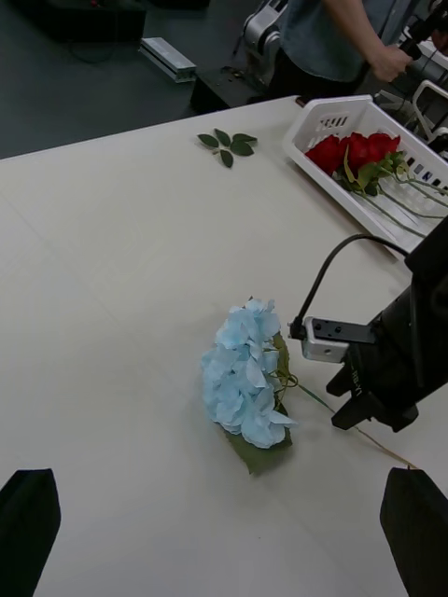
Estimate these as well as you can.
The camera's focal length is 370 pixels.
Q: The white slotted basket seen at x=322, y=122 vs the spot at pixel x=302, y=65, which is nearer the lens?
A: the white slotted basket seen at x=322, y=122
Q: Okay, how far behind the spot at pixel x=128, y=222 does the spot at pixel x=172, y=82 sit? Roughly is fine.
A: about 186 cm
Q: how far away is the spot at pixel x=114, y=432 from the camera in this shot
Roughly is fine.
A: about 36 cm
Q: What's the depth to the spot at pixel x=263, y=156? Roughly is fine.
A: about 76 cm
